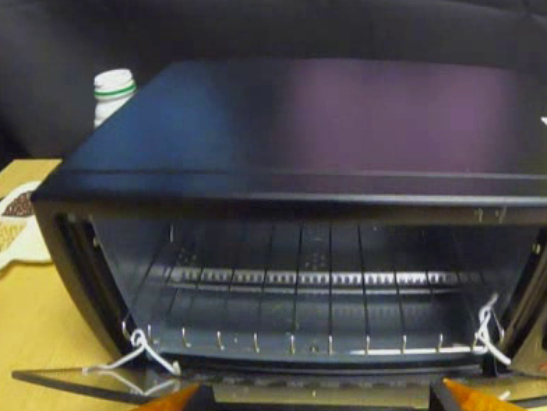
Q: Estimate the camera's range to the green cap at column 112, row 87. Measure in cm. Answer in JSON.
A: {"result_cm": 41.6}
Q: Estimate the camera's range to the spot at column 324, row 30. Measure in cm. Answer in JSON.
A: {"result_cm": 61.3}
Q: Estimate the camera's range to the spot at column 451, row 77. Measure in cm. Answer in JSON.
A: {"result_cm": 34.8}
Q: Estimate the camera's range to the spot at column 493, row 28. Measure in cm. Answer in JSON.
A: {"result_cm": 59.2}
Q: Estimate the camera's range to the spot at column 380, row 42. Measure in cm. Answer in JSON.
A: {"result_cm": 61.9}
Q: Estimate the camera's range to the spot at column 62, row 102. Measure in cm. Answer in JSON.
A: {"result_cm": 68.8}
